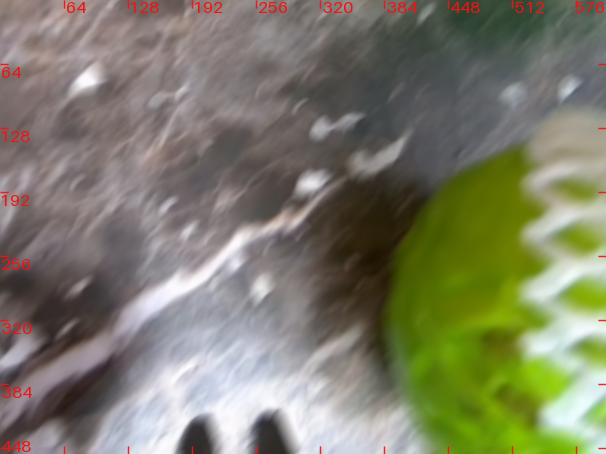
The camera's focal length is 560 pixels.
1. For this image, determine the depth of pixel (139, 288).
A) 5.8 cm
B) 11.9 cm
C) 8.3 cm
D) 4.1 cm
B) 11.9 cm
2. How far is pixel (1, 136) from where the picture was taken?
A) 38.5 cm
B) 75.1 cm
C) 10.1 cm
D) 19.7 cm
C) 10.1 cm
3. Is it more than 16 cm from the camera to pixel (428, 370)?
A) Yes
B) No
B) No
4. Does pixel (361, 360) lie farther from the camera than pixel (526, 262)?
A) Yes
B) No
A) Yes
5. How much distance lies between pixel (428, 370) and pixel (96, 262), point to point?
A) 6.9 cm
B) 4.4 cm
A) 6.9 cm
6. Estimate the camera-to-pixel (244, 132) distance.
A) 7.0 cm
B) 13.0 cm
B) 13.0 cm
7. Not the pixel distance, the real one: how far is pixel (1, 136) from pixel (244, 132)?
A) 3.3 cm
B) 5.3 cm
B) 5.3 cm
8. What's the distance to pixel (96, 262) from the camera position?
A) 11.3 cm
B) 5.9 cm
A) 11.3 cm
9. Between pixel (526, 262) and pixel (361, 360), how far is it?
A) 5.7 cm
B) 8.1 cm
A) 5.7 cm
